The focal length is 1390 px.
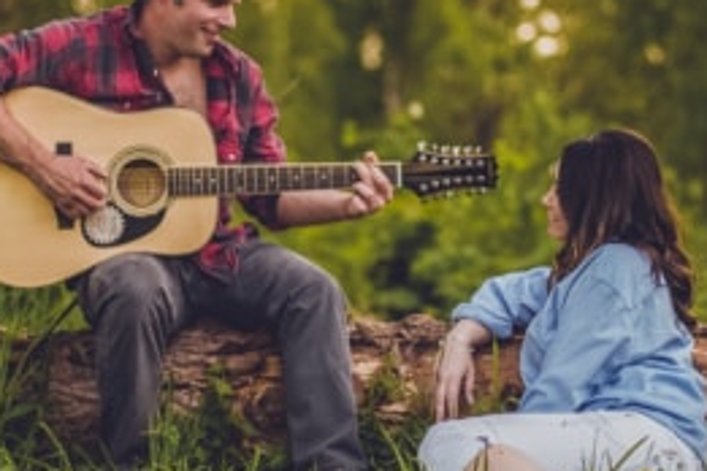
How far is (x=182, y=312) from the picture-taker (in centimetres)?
423

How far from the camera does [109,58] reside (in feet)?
14.5

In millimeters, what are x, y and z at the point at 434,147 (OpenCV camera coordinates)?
(257, -280, 4405)

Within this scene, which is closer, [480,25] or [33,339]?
[33,339]

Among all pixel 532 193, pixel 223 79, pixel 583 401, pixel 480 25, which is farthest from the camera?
pixel 480 25

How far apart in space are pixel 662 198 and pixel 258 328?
128 cm

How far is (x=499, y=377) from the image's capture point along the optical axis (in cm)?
425

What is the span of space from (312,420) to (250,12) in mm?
11268

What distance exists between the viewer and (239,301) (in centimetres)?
428

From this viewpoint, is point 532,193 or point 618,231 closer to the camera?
point 618,231

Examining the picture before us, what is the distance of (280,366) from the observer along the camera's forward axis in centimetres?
426

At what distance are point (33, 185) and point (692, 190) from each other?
5350 millimetres

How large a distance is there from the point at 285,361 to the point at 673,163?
8227mm

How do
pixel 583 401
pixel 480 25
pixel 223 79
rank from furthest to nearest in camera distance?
pixel 480 25 > pixel 223 79 > pixel 583 401

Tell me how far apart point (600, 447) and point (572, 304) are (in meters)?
0.44

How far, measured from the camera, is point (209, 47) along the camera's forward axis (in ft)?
14.7

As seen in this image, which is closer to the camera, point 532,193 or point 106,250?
point 106,250

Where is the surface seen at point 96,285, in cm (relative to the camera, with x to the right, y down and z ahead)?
(-75, 15, 405)

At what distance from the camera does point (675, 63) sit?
1204cm

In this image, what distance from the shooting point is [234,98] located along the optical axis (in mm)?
4602

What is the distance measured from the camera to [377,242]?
308 inches

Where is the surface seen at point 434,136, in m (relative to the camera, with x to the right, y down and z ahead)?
(0.66, -0.80, 11.27)

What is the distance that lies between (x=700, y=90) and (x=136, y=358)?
8.43 metres
